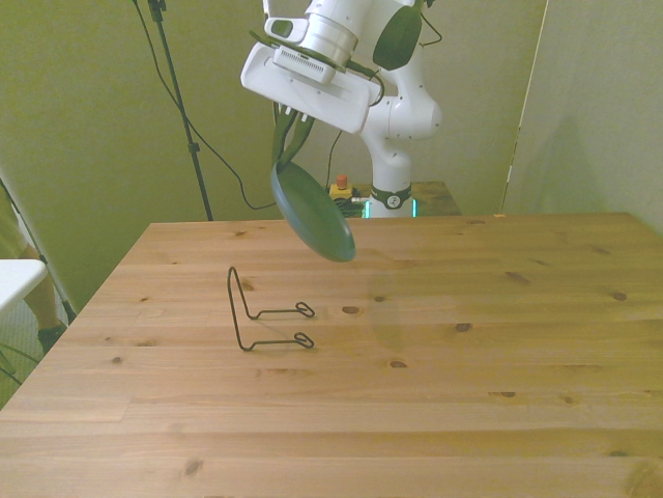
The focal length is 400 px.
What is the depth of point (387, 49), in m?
0.644
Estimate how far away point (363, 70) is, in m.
0.595
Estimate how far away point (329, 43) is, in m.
0.562
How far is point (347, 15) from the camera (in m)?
0.559
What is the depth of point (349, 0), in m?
0.552
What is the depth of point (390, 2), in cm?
63.3
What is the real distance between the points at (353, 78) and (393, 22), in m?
0.128
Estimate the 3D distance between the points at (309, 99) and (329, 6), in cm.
12.3
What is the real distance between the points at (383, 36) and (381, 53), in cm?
2.5
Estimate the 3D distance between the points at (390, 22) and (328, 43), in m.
0.132
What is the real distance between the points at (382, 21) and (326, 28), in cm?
12.2
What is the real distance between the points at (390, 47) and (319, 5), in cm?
13.8
